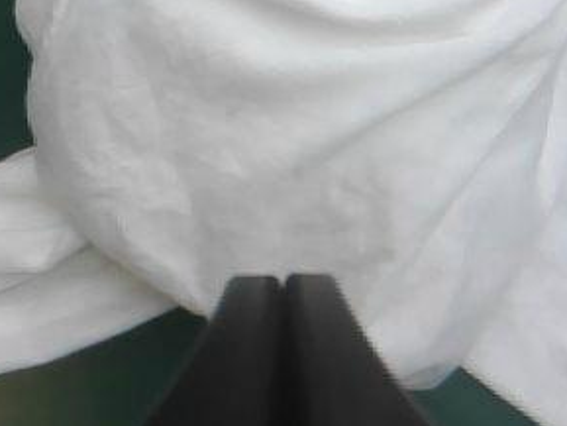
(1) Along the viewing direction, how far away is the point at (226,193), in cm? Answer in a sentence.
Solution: The distance between the lens and the point at (226,193) is 20.7cm.
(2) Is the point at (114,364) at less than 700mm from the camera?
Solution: Yes.
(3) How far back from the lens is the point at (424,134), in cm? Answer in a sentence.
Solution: The distance between the lens and the point at (424,134) is 20.9cm.
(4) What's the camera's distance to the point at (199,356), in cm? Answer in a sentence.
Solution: The distance between the lens and the point at (199,356) is 9.7cm.
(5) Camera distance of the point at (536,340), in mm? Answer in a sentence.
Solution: The range from the camera to the point at (536,340) is 265mm.
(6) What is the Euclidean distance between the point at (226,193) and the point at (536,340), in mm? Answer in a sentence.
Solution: As the crow flies, the point at (226,193) to the point at (536,340) is 106mm.
